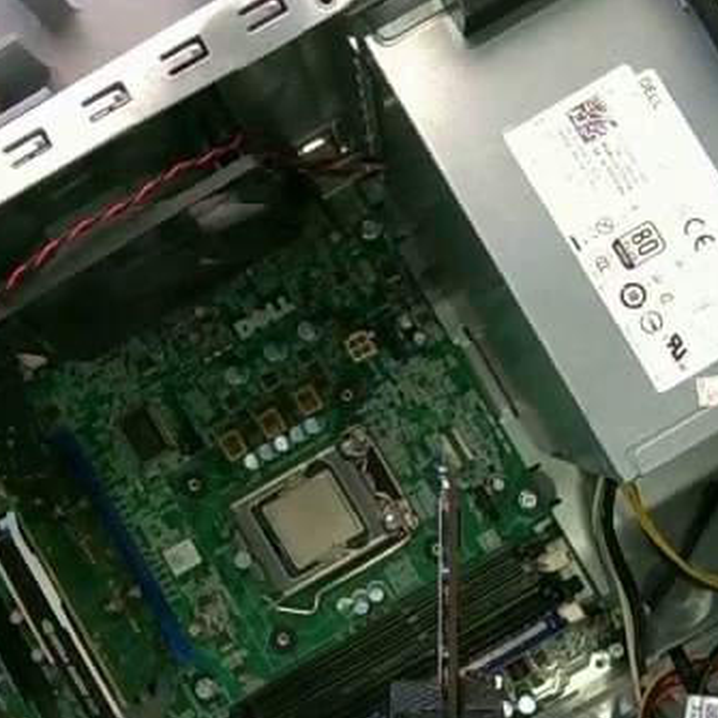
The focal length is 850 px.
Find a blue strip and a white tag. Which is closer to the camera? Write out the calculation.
Blue strip: pixel (65, 440), depth ~ 35.3 cm
White tag: pixel (611, 159), depth ~ 21.8 cm
Depths: 21.8 < 35.3
Closer to the camera: white tag
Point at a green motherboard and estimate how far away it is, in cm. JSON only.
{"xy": [217, 483], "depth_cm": 35.7}
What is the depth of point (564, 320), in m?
0.217
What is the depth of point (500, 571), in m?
0.351
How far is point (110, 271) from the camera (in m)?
0.239
